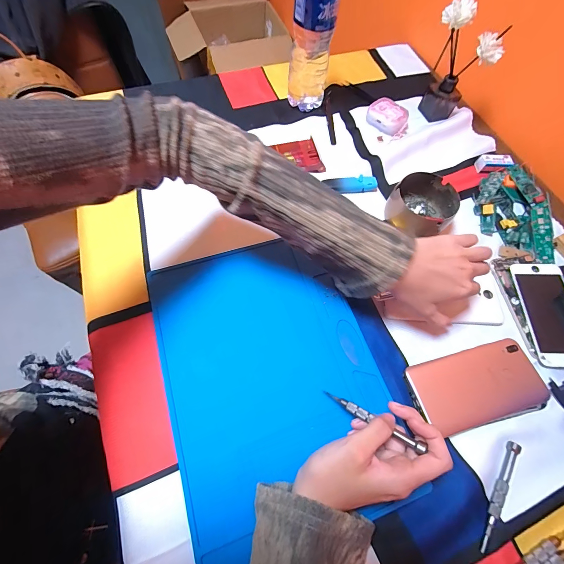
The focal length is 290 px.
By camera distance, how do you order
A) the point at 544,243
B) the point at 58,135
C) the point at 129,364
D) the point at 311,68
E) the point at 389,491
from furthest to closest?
the point at 311,68, the point at 544,243, the point at 129,364, the point at 389,491, the point at 58,135

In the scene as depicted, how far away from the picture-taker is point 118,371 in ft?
1.024

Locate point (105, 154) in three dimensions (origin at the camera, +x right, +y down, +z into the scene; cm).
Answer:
(-12.5, -9.1, 20.2)

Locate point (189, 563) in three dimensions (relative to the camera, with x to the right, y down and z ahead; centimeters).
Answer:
(-8.1, 24.7, 25.0)

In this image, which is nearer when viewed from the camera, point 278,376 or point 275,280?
point 278,376

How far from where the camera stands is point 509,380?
1.055 ft

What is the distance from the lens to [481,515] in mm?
272

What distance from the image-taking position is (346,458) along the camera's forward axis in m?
0.226

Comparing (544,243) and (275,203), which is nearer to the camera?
(275,203)

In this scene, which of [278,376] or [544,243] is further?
[544,243]

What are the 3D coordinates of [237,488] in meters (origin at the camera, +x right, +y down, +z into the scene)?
(-0.043, 0.199, 0.274)

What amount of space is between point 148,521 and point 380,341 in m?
0.296

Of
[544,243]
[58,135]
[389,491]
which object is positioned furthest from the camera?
[544,243]

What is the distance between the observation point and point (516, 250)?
40.4cm

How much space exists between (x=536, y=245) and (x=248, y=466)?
47.6cm

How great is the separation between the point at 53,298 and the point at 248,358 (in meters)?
1.240

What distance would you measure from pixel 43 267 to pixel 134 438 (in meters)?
0.641

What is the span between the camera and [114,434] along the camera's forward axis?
28.8cm

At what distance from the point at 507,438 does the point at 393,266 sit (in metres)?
0.231

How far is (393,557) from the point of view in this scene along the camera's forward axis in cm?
25.7

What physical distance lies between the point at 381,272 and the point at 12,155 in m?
0.273

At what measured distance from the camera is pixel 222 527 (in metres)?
0.260

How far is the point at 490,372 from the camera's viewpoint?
0.326 m
